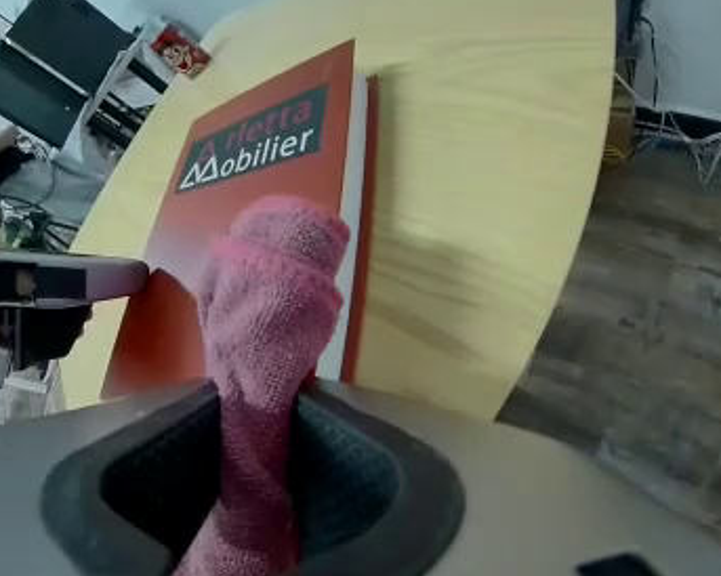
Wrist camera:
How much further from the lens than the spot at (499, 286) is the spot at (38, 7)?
around 365 millimeters

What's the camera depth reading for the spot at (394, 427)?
around 82 millimeters

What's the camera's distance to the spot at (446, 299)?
around 144 millimeters

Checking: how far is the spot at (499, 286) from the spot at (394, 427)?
around 80 millimeters

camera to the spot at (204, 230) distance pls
around 178 millimeters

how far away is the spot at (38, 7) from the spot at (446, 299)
around 1705 millimeters

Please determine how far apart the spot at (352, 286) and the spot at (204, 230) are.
around 99 millimeters

